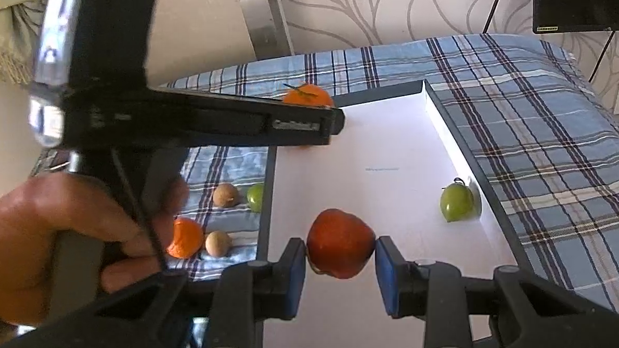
A rangefinder aimed at the red fruit seen at <341, 242> accidentally measured the green fruit seen at <460, 204> instead. Is the resulting reading for the red fruit seen at <341, 242> too high or too low?

too high

Is there more horizontal room between the green fruit seen at <460, 204> and the right edge of the photo than between it and the left edge?

no

To push the green fruit seen at <460, 204> toward the red fruit seen at <341, 242>, which side of the green fruit seen at <460, 204> does my hand go on, left or right, from the camera's view?

right

